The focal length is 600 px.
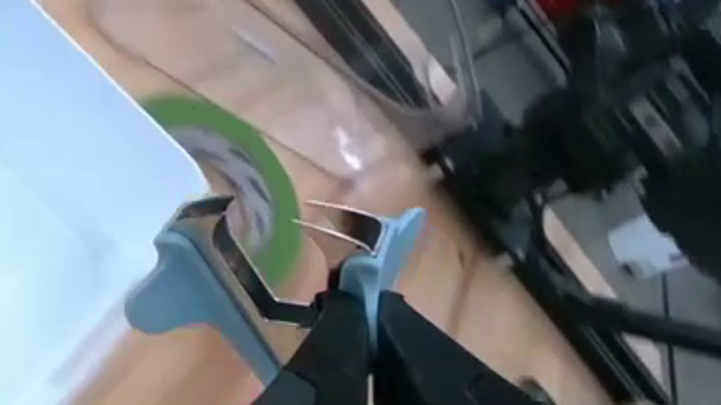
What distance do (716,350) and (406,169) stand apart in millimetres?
328

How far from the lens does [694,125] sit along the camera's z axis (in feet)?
1.181

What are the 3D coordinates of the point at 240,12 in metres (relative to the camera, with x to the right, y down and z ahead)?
(-0.093, -0.147, 0.462)

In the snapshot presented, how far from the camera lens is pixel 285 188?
0.364 metres

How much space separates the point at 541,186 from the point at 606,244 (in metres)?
3.498

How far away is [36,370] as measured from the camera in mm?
228

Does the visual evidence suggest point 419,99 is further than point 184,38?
Yes

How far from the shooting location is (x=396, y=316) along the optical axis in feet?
0.310

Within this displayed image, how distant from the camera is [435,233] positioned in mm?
519

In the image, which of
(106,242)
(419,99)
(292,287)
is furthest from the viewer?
(419,99)

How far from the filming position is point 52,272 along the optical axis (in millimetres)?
251

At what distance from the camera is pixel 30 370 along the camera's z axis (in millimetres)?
227

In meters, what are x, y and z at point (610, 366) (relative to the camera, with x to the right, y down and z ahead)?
(0.249, 0.165, 0.615)

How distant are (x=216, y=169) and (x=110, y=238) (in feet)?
0.347

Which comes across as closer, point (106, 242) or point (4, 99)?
point (4, 99)

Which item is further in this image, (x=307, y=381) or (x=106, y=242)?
(x=106, y=242)

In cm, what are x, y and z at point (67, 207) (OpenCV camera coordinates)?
(-13.2, 0.2, 26.2)

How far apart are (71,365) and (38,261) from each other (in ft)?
0.157

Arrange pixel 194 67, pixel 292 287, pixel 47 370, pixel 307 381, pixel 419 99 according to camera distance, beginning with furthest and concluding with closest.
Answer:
pixel 419 99 → pixel 194 67 → pixel 292 287 → pixel 47 370 → pixel 307 381

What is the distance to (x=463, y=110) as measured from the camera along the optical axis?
0.624m

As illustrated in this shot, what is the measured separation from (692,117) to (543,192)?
0.667ft

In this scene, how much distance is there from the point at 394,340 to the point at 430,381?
0.013m

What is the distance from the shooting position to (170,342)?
282 mm
